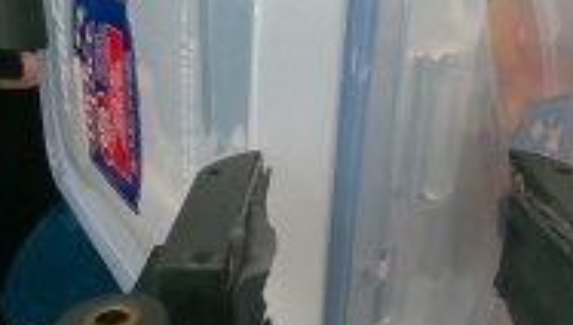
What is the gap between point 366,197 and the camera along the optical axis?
3.58 inches

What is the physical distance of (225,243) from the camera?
7.8cm

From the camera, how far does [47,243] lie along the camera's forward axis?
54.6cm

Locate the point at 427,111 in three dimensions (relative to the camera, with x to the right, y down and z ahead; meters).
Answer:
(0.019, -0.007, 0.090)

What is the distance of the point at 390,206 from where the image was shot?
3.63 inches

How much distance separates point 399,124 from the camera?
90mm

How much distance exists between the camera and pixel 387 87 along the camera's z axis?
88 millimetres

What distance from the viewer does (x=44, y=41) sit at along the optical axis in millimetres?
233

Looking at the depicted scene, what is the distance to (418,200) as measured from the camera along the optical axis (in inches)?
3.68

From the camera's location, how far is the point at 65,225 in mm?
547

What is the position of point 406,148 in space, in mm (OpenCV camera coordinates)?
(17, -2, 91)

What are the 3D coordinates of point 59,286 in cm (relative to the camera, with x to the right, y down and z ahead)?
(-17.8, 9.8, 53.6)
